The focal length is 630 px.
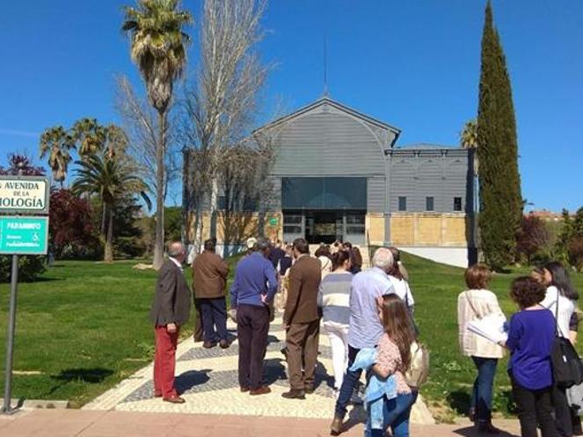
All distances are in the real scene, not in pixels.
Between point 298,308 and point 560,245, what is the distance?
47259mm

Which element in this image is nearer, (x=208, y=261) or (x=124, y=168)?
(x=208, y=261)

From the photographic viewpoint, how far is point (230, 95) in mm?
41402

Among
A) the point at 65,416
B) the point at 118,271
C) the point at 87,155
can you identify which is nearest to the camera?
the point at 65,416

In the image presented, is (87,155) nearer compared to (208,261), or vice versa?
(208,261)

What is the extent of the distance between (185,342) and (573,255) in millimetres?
42087

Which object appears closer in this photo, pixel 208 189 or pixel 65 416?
pixel 65 416

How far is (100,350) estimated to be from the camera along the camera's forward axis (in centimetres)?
1055

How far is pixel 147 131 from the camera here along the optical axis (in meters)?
42.1

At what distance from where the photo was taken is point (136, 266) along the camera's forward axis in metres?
36.4

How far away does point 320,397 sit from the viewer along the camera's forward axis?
7.73 meters

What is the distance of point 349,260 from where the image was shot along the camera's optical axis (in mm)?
7867

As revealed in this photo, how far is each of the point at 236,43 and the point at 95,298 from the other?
86.5ft

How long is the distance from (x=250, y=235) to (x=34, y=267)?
77.4 ft

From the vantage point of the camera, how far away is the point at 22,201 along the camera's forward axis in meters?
6.91

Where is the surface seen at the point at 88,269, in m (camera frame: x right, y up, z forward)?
(-10.63, -2.69, 32.74)

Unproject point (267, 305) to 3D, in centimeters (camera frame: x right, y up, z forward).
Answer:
(-31, -111, 806)

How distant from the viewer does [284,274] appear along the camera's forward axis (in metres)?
15.6

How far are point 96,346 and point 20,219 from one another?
14.7 feet

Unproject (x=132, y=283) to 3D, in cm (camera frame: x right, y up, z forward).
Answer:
(-610, -250, 2392)

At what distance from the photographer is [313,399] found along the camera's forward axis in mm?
7624

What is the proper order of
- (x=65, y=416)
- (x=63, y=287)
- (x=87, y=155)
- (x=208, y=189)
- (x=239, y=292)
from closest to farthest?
1. (x=65, y=416)
2. (x=239, y=292)
3. (x=63, y=287)
4. (x=208, y=189)
5. (x=87, y=155)

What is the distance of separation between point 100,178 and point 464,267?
2857cm
